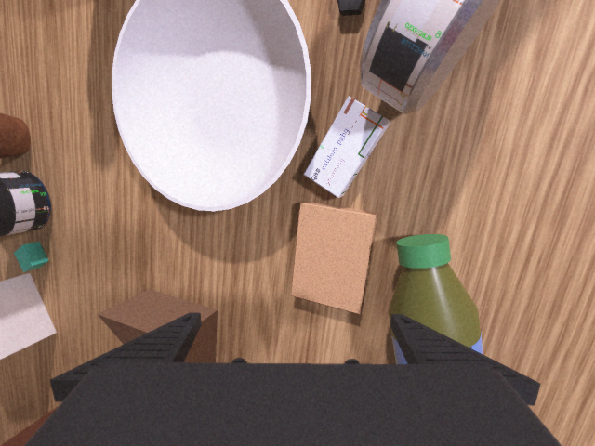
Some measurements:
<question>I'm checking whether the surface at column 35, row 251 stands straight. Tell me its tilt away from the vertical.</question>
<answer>0°.</answer>
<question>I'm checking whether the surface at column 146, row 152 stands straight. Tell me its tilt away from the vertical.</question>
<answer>30°.</answer>
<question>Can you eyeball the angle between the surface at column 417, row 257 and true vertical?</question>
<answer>79°.</answer>
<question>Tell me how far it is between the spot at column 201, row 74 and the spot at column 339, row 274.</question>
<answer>0.189 m.</answer>
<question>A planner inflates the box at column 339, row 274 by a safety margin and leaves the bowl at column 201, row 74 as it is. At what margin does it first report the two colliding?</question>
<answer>0.028 m.</answer>
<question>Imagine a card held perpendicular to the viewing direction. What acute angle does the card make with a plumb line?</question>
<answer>66°.</answer>
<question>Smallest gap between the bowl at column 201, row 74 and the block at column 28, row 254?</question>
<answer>0.221 m.</answer>
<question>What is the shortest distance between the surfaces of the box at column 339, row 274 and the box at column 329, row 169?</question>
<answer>0.008 m.</answer>
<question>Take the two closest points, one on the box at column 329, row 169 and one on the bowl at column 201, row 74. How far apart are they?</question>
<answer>0.015 m.</answer>
